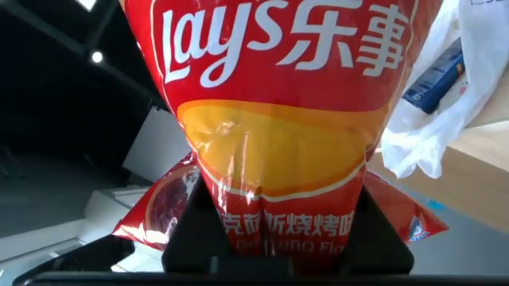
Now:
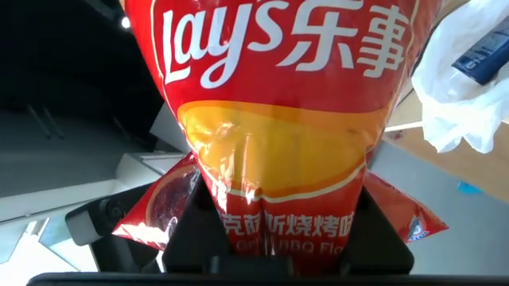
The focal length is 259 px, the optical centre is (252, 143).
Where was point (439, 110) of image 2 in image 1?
[394, 140]
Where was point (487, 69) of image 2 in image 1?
[430, 100]
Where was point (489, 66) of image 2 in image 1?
[431, 98]
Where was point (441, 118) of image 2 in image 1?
[396, 146]
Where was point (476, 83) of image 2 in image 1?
[423, 113]
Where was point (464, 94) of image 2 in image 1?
[414, 123]
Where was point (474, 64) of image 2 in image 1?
[419, 96]
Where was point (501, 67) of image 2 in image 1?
[441, 99]
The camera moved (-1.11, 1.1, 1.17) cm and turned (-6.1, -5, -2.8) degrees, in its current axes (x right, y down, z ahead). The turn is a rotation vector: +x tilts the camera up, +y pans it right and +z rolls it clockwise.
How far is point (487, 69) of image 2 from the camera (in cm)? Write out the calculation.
Same point in image 1: (430, 100)
Lens distortion: too large to triangulate
Estimated depth ≈ 37.6 cm
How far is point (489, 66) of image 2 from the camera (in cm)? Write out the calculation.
Same point in image 1: (431, 98)
Lens distortion: too large to triangulate
Estimated depth ≈ 37.4 cm
